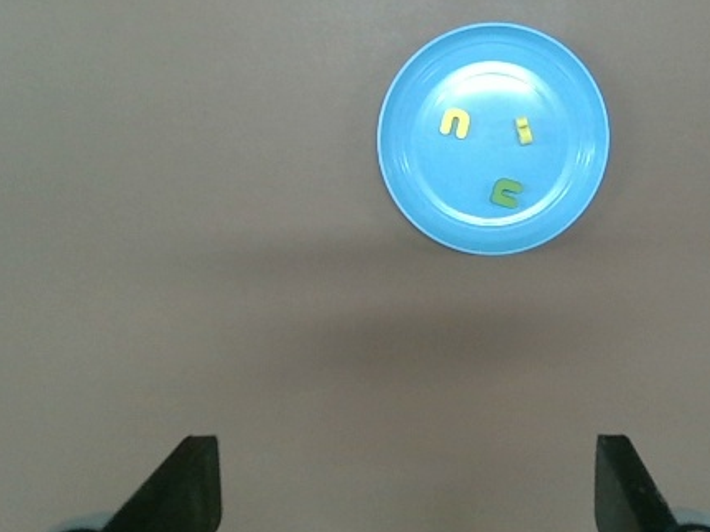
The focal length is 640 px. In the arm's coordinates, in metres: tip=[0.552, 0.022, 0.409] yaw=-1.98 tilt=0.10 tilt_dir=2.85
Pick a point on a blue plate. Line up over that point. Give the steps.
Blue plate: pixel (495, 126)
Going straight down, the gripper lands at: (433, 194)
Offset right in the picture ≈ 0.056 m
Offset up in the picture ≈ 0.058 m
Picture right, in the arm's axes = (cos(yaw), sin(yaw)) = (cos(-1.98), sin(-1.98)) = (-0.398, -0.917)
Picture up, in the arm's axes = (-sin(yaw), cos(yaw)) = (0.917, -0.398)
Move = offset right × picture right + offset up × picture up = 0.056 × (-0.398, -0.917) + 0.058 × (0.917, -0.398) = (0.031, -0.074) m
Goal = tip + move = (0.552, 0.022) + (0.031, -0.074) = (0.583, -0.052) m
Length of the move = √(0.031² + (-0.074)²) = 0.080 m
Lined up already (within 0.02 m)? 0.080 ≥ 0.02, so no
